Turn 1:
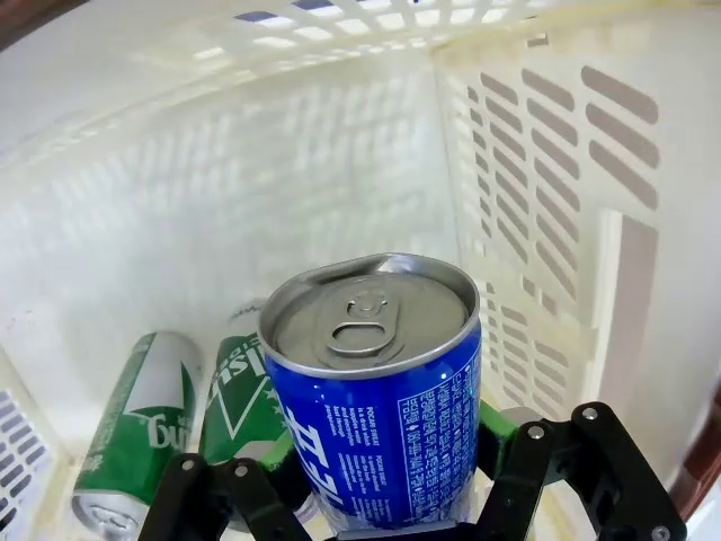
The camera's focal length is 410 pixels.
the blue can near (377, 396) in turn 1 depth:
8.4 cm
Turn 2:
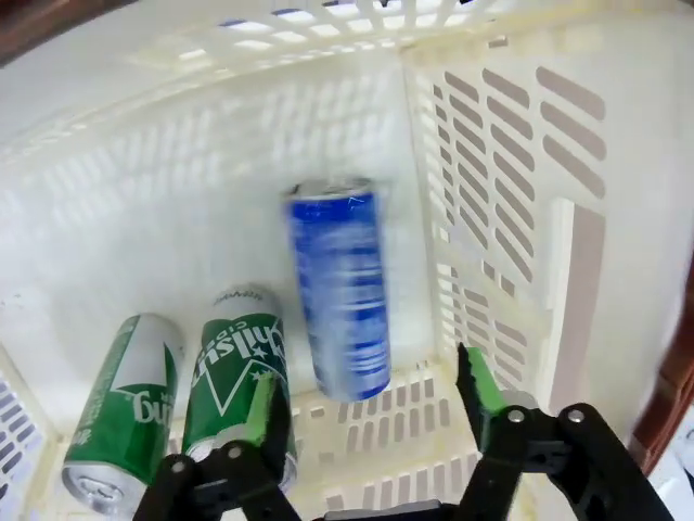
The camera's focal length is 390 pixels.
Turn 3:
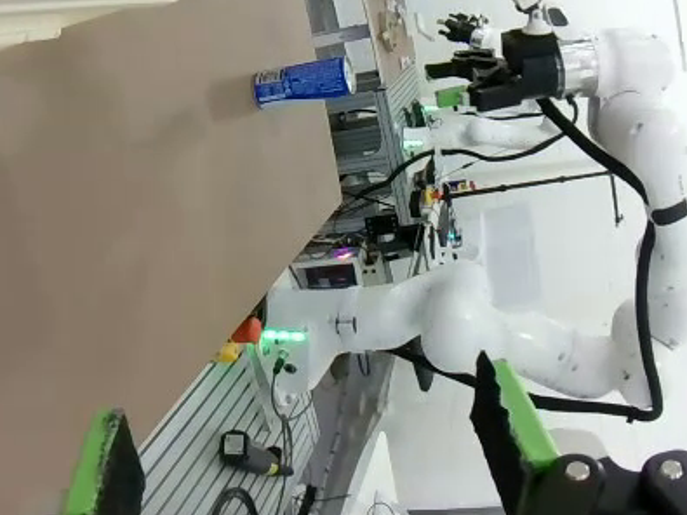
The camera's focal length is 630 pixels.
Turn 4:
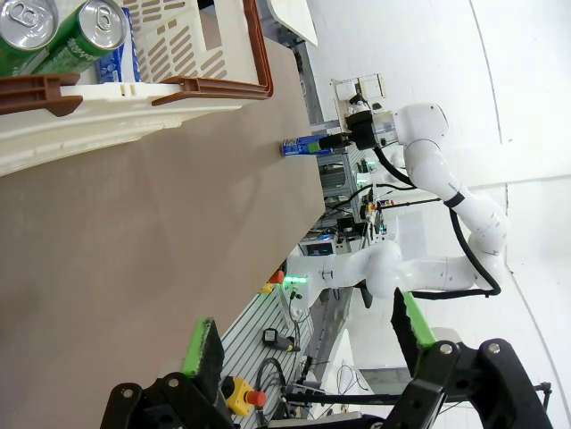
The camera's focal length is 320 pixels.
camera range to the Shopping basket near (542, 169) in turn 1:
14.2 cm
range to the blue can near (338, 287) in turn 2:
21.0 cm
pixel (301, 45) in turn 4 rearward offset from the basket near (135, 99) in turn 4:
415.5 cm
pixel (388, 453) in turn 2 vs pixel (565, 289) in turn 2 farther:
pixel (388, 453) in turn 2
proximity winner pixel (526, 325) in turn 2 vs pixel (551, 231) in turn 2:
pixel (551, 231) in turn 2
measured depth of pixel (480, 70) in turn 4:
351.5 cm
